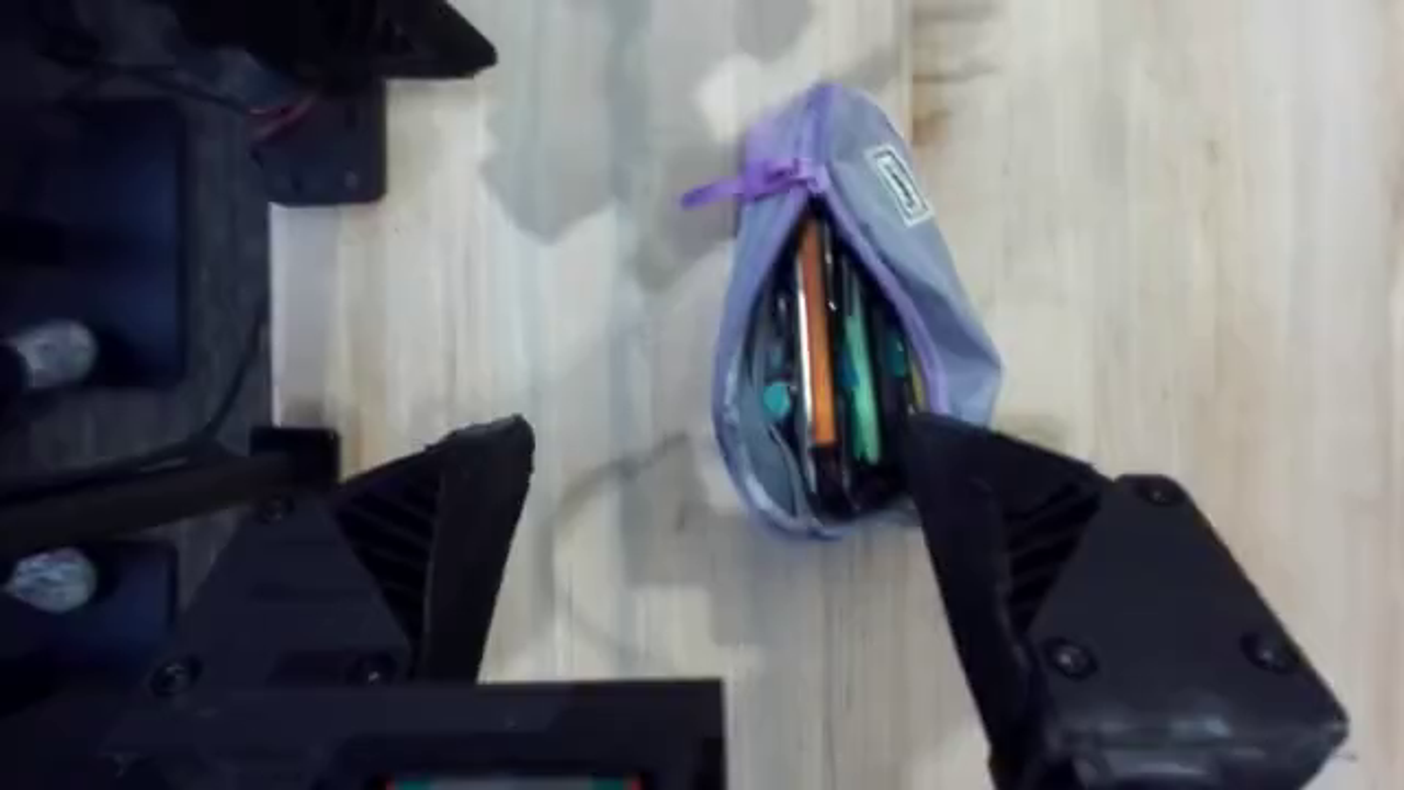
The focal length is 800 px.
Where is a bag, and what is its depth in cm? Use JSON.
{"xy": [825, 167], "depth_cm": 33.4}
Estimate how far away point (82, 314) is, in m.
1.380
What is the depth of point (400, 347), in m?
0.452
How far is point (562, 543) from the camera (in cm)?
44.1
